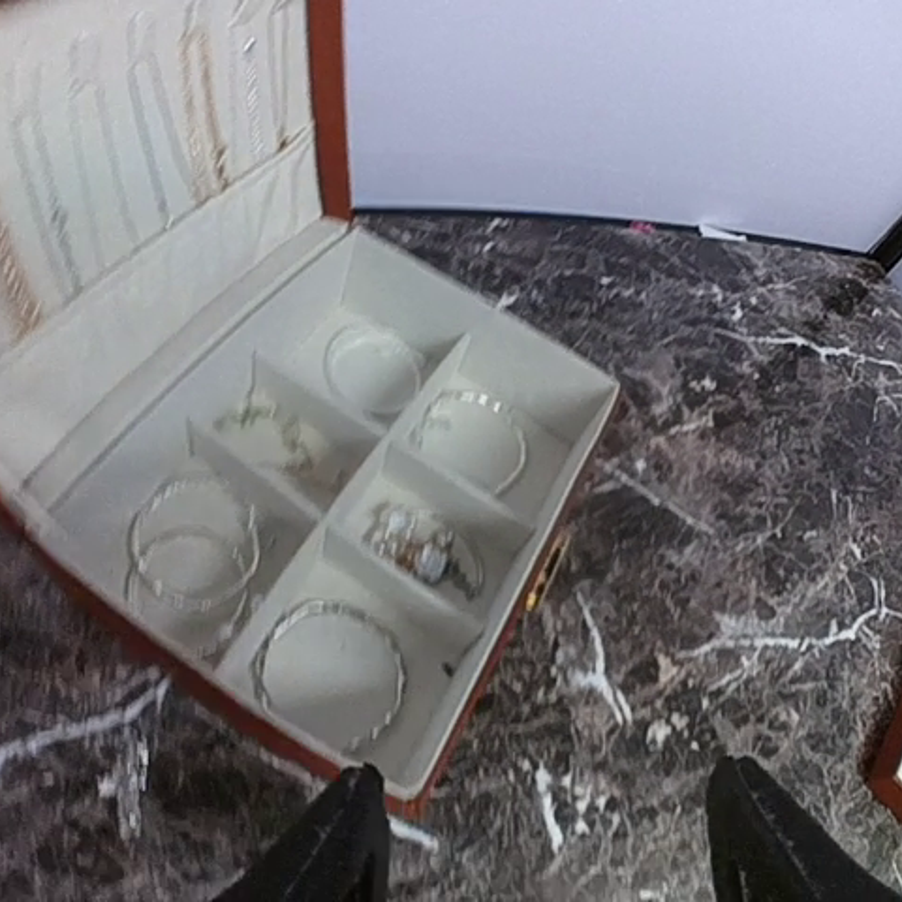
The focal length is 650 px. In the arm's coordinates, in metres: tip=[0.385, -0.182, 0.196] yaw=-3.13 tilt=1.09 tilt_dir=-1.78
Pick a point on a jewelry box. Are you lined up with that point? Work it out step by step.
Jewelry box: at (284, 451)
Going straight down, the gripper lands at: (377, 827)
Error right in the image ≈ -0.066 m
Error up in the image ≈ 0.167 m
Image right, in the arm's axes = (cos(yaw), sin(yaw)) = (cos(-3.13), sin(-3.13)) = (-1.000, -0.012)
Image up, in the arm's axes = (-sin(yaw), cos(yaw)) = (0.012, -1.000)
Move = error right × image right + error up × image up = -0.066 × (-1.000, -0.012) + 0.167 × (0.012, -1.000) = (0.068, -0.166) m
Goal = tip + move = (0.385, -0.182) + (0.068, -0.166) = (0.453, -0.348) m
Length of the move = √(0.068² + (-0.166)²) = 0.179 m
Lined up (within 0.02 m)? 0.179 ≥ 0.02, so no
